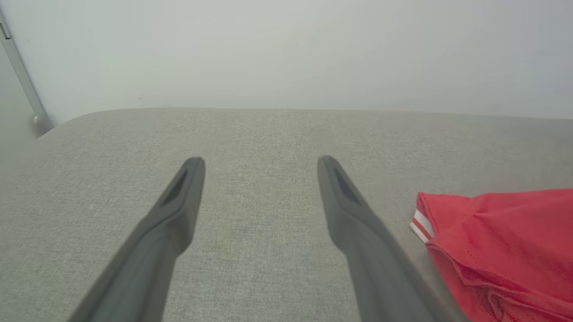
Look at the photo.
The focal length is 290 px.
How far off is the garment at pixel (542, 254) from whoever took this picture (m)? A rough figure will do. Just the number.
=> 0.17
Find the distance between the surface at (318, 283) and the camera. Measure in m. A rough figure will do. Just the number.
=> 0.21
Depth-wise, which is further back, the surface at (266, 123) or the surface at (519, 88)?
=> surface at (519, 88)
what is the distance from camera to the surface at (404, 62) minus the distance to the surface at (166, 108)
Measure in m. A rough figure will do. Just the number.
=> 0.14
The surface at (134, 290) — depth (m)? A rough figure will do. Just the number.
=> 0.06
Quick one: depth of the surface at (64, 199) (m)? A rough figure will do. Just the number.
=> 0.28
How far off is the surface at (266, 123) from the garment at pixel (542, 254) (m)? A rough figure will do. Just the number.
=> 0.33
